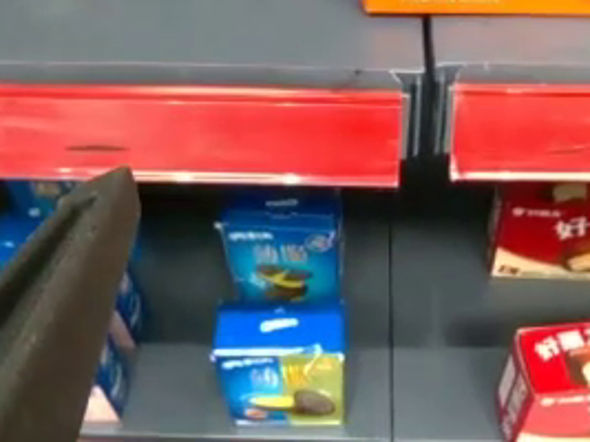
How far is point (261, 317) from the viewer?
55.8 cm

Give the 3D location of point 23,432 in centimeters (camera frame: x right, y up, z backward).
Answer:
(-3.0, -2.4, -8.4)

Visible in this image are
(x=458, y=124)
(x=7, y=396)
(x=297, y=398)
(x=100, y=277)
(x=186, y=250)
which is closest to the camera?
(x=7, y=396)

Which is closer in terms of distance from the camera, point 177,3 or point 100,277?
point 100,277

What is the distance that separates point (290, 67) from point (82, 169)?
0.10 meters

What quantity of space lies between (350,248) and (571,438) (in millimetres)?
281

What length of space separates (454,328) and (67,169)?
0.45 meters

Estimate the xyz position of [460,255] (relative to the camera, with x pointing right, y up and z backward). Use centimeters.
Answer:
(16.8, -3.5, -72.2)

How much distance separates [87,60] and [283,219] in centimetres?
30.0

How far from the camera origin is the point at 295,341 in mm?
543

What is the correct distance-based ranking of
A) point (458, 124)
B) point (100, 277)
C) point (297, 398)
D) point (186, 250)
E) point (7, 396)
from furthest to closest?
point (186, 250)
point (297, 398)
point (458, 124)
point (100, 277)
point (7, 396)

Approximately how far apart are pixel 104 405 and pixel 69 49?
0.38 m

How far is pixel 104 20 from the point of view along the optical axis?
13.21 inches

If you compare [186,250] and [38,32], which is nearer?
[38,32]

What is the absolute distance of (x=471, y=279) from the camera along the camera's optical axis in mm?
704

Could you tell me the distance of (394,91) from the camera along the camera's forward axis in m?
0.30

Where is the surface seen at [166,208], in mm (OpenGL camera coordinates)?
(-134, 13, -776)

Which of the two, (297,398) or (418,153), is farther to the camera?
(297,398)

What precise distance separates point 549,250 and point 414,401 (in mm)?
192

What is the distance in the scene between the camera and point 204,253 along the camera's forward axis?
0.74 m

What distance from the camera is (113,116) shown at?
1.046 ft

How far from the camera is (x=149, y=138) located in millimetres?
322

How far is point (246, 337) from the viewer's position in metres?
0.55
